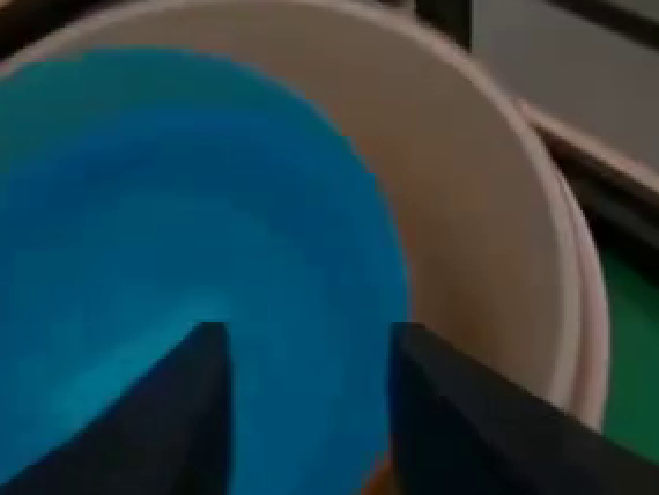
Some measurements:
Prompt: How much farther than pixel <537, 218> is pixel <380, 112> from the camera?
Response: around 0.023 metres

Prompt: How much farther than pixel <156, 438> is pixel <308, 389> from the camera?
Response: around 0.081 metres

Prompt: In this picture, how far from the camera is pixel <394, 47>?
Response: around 0.173 metres

Prompt: How far apart, point to point, are pixel <308, 389> and pixel <438, 193>?
Response: around 0.052 metres

Prompt: Tell me the distance between the camera and pixel <438, 193>.
Response: around 0.169 metres

